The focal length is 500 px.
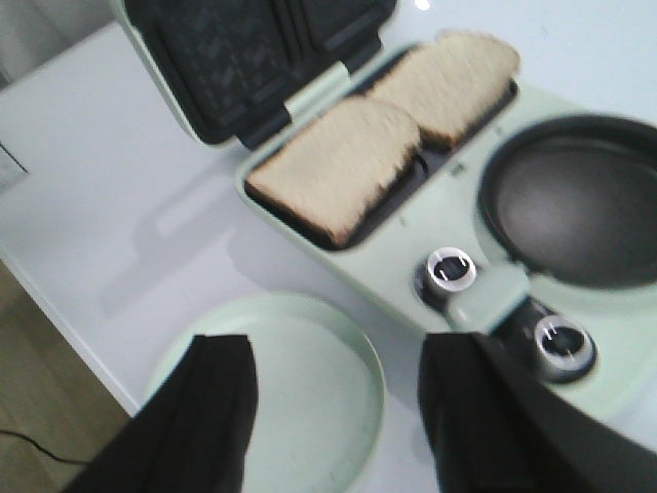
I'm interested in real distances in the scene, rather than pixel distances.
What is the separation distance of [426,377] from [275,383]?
31.3 centimetres

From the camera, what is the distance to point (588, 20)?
0.60 m

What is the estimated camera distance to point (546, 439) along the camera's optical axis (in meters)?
0.07

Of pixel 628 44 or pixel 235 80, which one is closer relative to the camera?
pixel 235 80

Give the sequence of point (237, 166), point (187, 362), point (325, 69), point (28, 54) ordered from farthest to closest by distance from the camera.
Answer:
1. point (28, 54)
2. point (237, 166)
3. point (325, 69)
4. point (187, 362)

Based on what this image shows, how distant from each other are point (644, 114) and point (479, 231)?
10.10 inches

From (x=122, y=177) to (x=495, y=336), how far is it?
1.393 feet

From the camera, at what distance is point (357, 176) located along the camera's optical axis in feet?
1.37

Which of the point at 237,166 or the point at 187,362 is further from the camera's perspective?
the point at 237,166

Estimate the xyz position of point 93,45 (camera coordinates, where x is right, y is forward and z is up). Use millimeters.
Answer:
(-324, 714, 264)

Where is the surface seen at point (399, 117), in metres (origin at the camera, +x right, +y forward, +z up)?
(0.065, 0.443, 0.102)

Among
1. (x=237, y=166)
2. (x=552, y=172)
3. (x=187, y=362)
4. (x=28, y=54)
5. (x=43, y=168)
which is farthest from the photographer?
(x=28, y=54)

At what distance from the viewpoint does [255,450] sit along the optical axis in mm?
375

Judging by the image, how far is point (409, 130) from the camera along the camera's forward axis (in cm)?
43.2

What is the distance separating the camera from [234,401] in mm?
92

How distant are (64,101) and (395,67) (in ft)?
1.42

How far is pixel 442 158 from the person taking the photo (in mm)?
434

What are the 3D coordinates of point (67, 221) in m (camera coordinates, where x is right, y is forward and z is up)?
(-0.273, 0.539, 0.014)

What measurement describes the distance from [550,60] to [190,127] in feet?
1.32

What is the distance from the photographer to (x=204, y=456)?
78 mm

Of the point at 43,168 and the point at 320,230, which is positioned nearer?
the point at 320,230

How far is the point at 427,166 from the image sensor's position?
0.43m

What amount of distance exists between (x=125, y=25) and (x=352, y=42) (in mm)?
226
